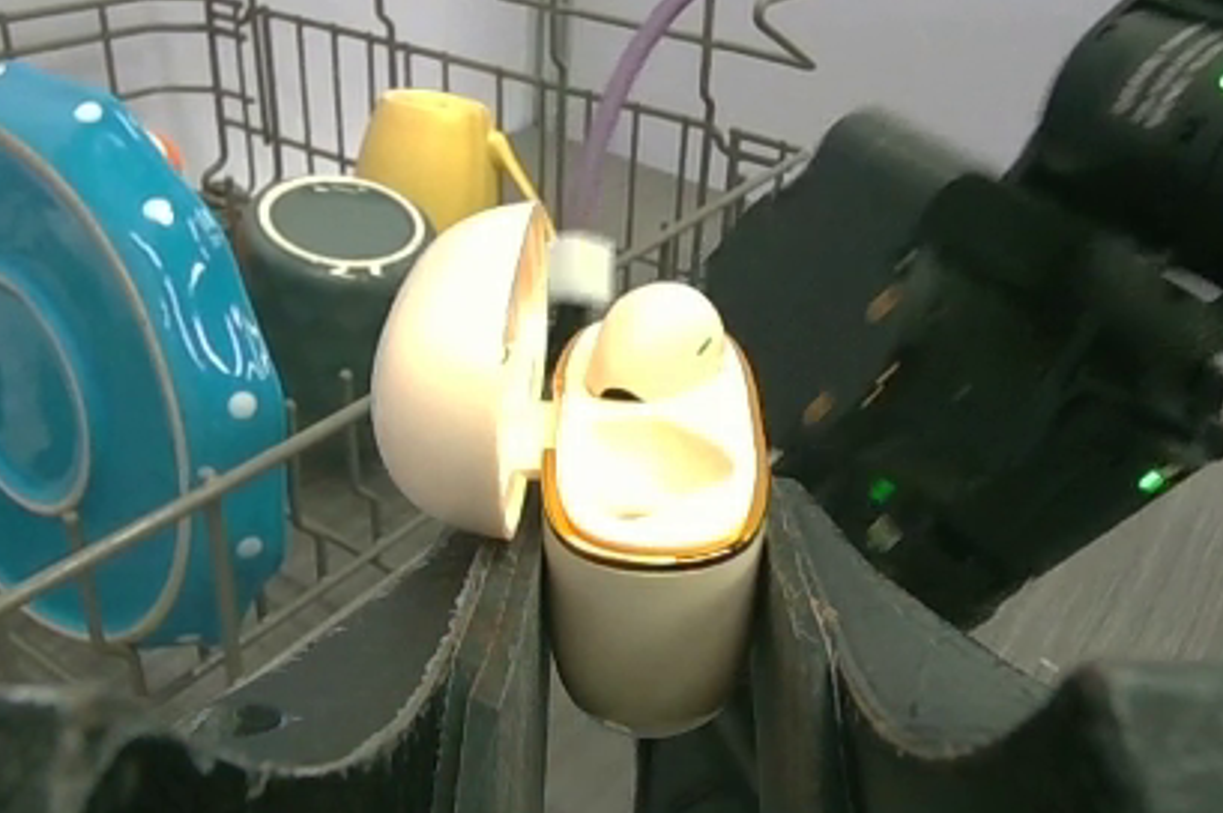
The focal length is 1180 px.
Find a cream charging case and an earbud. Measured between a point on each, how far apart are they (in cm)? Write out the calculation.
Cream charging case: pixel (653, 482), depth ≈ 11.3 cm
Earbud: pixel (659, 336), depth ≈ 12.4 cm
Gap in the image plane ≈ 1.4 cm
Depth gap = 12.4 - 11.3 = 1.1 cm
Distance = √(gap in the image plane² + depth gap²) = √(1.4² + 1.1²) = 1.8 cm
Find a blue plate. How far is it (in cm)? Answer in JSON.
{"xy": [67, 348], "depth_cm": 32.7}
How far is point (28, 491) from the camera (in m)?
0.369
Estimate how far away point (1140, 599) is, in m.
0.542
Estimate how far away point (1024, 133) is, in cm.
82.0
